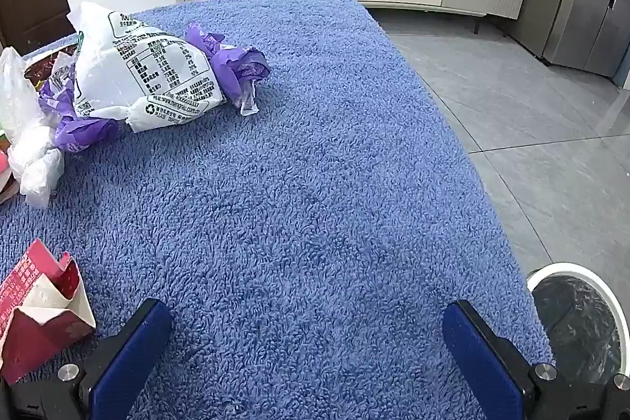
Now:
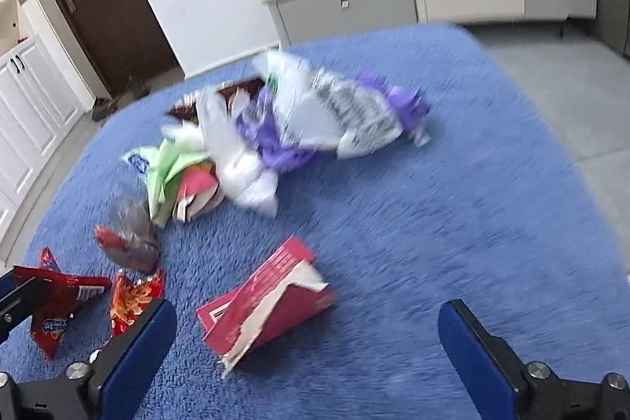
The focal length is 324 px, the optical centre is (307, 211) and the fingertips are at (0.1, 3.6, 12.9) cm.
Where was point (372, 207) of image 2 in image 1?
[164, 197]
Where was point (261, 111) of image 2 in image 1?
[65, 75]
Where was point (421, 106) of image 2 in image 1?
[254, 67]
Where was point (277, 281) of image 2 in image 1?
[22, 298]
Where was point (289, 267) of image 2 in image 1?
[32, 281]
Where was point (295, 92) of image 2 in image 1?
[96, 50]
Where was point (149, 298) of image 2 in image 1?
out of view
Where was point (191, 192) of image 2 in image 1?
out of view
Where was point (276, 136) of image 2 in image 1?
[72, 106]
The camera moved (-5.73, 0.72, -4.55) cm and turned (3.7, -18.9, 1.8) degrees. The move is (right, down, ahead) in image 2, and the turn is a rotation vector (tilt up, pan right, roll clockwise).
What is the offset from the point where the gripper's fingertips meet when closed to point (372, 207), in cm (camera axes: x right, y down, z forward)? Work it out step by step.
Same point in image 1: (164, 197)
Lens distortion: too large to triangulate
Depth ≈ 19.7 cm
Right of the camera = (x − centre x) × depth ÷ focal length = (372 − 307) × 19.7 ÷ 324 = 4.0 cm
Down from the camera = (y − centre y) × depth ÷ focal length = (207 − 211) × 19.7 ÷ 324 = -0.2 cm
From the fingertips = (right, down, depth) − fingertips = (4.0, -0.2, 19.7) − (0.1, 3.6, 12.9) = (3.9, -3.8, 6.8) cm
If I closed now, would that point be between the fingertips? no
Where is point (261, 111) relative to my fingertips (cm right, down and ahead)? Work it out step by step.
Same point in image 1: (65, 75)
Lens distortion: too large to triangulate
Depth ≈ 22.9 cm
Right of the camera ≈ -3.4 cm
Down from the camera ≈ -7.3 cm
From the fingertips = (right, down, depth) − fingertips = (-3.4, -7.3, 22.9) − (0.1, 3.6, 12.9) = (-3.5, -10.9, 10.0) cm
If I closed now, would that point be between the fingertips? no
